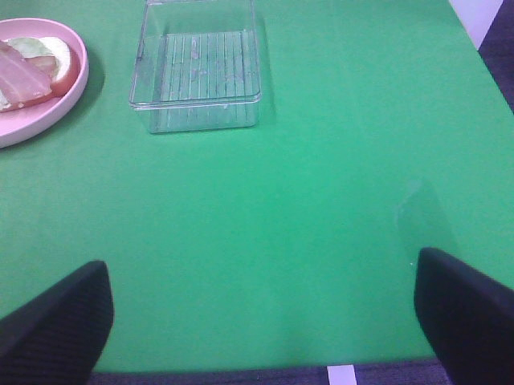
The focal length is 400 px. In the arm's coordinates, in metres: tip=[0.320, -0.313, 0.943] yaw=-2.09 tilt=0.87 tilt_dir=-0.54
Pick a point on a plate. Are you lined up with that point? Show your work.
Plate: pixel (24, 123)
Spot straight below the gripper: (245, 356)
Gap right in the image ~ -0.241 m
Gap up in the image ~ 0.238 m
Image right, in the arm's axes = (cos(yaw), sin(yaw)) = (cos(-2.09), sin(-2.09)) = (-0.496, -0.868)
Image up, in the arm's axes = (-sin(yaw), cos(yaw)) = (0.868, -0.496)
Move = gap right * image right + gap up * image up = -0.241 * (-0.496, -0.868) + 0.238 * (0.868, -0.496) = (0.326, 0.091) m
Goal = tip + move = (0.320, -0.313) + (0.326, 0.091) = (0.646, -0.222) m
Length of the move = sqrt(0.326**2 + 0.091**2) = 0.338 m
Lined up (within 0.02 m)? 0.338 >= 0.02, so no
